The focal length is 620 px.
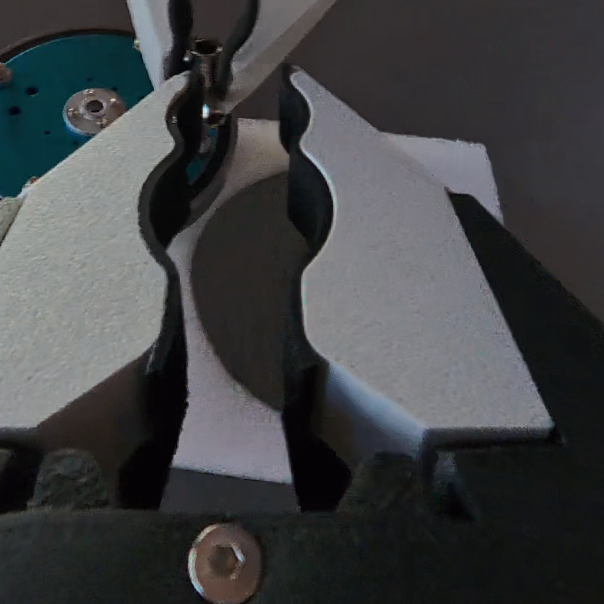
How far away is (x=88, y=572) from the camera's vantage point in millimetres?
56

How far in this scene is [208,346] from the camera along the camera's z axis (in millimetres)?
194

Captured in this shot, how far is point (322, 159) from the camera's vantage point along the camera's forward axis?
0.329 feet

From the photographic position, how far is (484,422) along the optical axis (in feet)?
0.24

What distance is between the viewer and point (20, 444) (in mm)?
67

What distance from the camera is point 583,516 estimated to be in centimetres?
6.7

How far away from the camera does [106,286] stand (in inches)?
3.17

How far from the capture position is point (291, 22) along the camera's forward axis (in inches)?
5.68

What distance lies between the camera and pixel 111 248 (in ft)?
0.28
